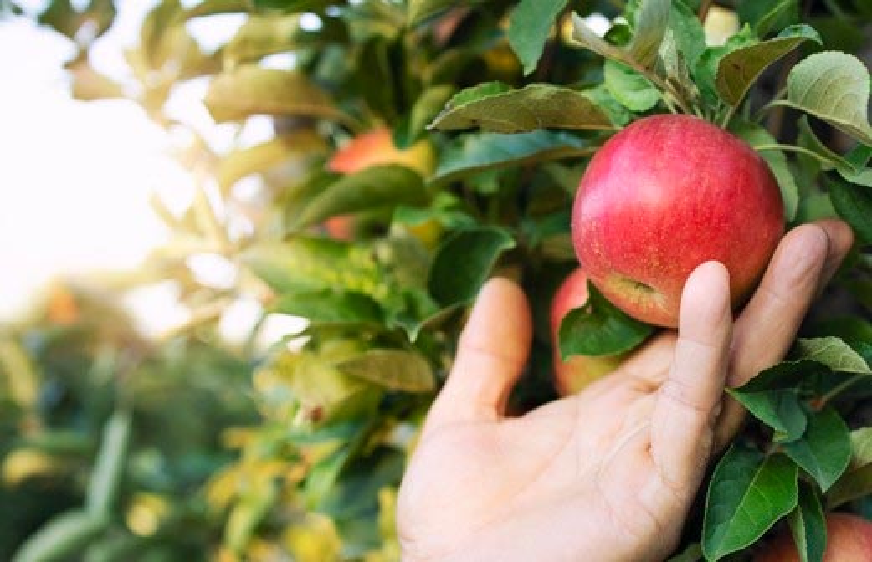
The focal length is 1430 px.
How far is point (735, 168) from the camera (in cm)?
50.1
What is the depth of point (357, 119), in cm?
74.4
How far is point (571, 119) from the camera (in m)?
0.540
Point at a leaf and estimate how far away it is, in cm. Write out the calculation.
Position in the image: (521, 109)
Edges: (437, 116), (601, 111)
Apparent span = √((601 − 437)² + (116 − 111)²) = 164 px
True span ≈ 6.0 cm
Depth = focal length × true span ÷ apparent span = 1430 × 6.0 ÷ 164 = 52.3 cm
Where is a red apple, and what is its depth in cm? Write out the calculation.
Position in the image: (673, 214)
Edges: (578, 256), (770, 173)
Apparent span = √((770 − 578)² + (256 − 173)²) = 209 px
True span ≈ 7.4 cm
Depth = focal length × true span ÷ apparent span = 1430 × 7.4 ÷ 209 = 50.6 cm
